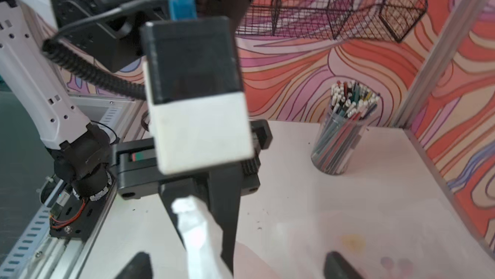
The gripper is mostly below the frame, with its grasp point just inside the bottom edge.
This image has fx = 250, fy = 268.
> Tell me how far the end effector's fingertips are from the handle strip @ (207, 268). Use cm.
about 1.9 cm
